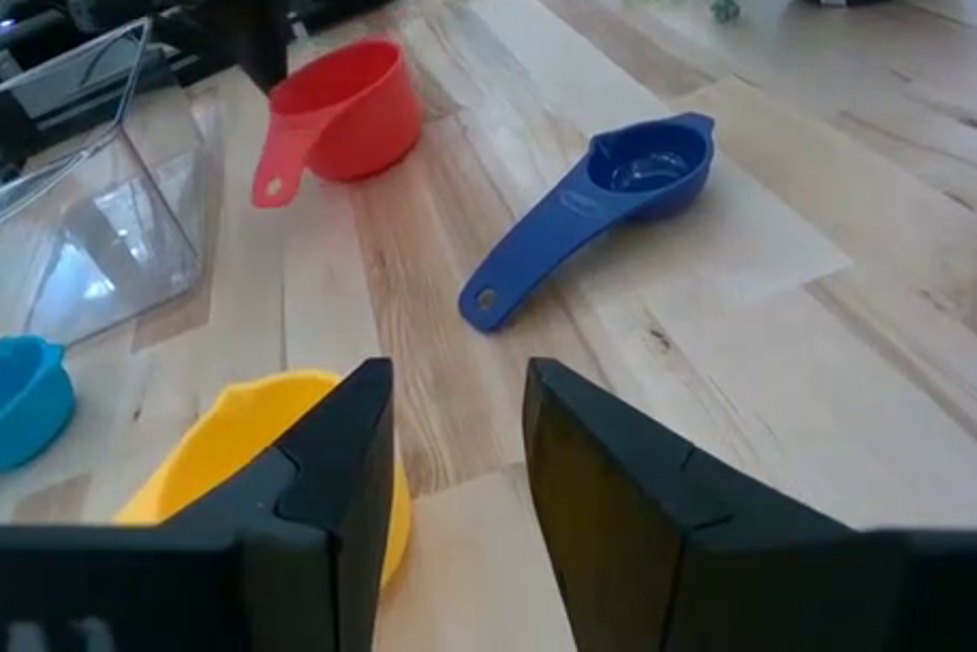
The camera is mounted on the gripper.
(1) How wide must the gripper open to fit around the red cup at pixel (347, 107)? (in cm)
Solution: 9.2 cm
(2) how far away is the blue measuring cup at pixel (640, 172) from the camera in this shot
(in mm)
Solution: 310 mm
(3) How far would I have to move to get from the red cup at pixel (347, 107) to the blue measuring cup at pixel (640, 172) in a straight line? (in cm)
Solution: 16.3 cm
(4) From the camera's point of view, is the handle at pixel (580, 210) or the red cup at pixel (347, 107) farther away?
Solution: the red cup
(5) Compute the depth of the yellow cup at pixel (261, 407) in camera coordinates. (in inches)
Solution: 9.5 in
